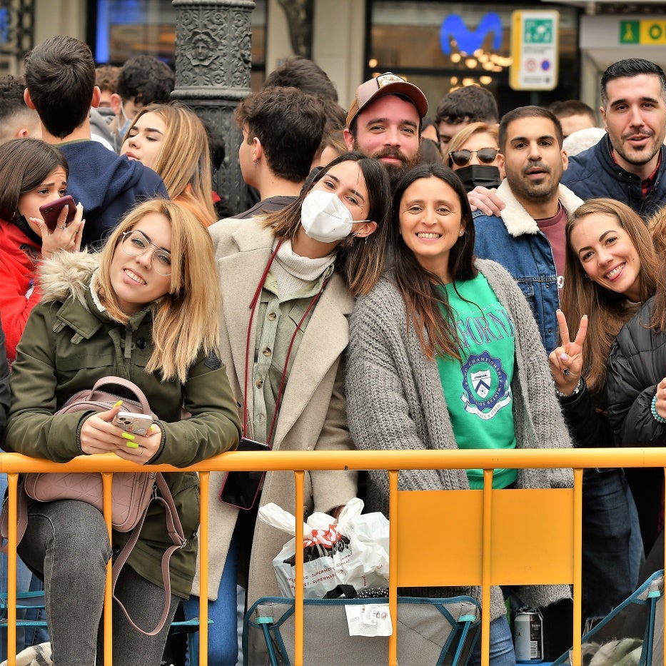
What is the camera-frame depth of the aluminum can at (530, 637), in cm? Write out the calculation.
Edges: (527, 607), (528, 661)
True span across the view ≈ 19.4 cm
Apparent span = √((528 − 527)² + (661 − 607)²) = 54 px
Focal length ≈ 2570 px
Distance from the camera = focal length × true span / apparent span = 2570 × 19.4 / 54 = 923.3 cm
